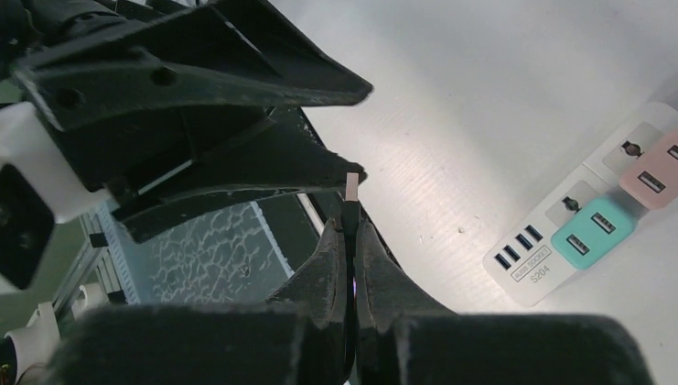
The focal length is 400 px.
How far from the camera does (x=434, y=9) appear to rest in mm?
346

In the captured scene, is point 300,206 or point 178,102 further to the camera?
point 300,206

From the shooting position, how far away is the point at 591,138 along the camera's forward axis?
275 mm

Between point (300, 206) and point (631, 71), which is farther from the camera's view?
point (300, 206)

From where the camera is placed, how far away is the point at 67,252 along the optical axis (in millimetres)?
860

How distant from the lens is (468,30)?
328mm

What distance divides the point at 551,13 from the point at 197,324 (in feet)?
1.12

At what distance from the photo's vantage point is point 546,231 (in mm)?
268

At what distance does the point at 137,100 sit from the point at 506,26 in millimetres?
282

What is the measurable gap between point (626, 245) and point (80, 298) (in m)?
0.93

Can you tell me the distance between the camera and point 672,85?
245mm

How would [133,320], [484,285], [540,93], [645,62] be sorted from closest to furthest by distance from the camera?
[133,320]
[645,62]
[540,93]
[484,285]

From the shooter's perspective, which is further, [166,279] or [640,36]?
[166,279]

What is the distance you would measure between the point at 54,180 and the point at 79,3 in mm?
103

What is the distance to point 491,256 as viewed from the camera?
11.49 inches

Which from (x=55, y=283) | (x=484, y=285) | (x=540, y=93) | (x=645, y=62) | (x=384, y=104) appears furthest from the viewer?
(x=55, y=283)

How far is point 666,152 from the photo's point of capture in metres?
0.19

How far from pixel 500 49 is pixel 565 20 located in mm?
49

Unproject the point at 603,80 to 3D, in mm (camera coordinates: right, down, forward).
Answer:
(188, -80, 269)

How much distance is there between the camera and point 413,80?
1.184 feet

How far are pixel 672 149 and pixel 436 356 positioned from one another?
228mm

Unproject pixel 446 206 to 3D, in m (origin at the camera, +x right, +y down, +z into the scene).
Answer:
(0.095, 0.012, 0.345)

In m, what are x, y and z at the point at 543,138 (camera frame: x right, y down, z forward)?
(0.157, -0.041, 0.295)
